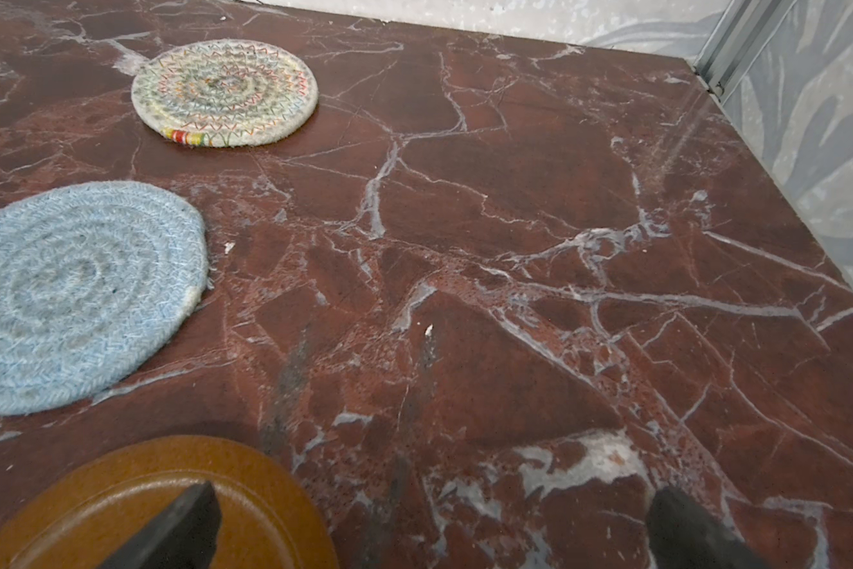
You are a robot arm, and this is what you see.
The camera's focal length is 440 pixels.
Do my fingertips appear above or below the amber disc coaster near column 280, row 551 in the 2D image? above
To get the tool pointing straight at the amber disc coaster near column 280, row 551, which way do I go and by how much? 4.3 centimetres left; 4.8 centimetres down
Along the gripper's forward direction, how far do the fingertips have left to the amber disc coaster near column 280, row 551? about 2.0 centimetres
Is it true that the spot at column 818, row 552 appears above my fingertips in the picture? no
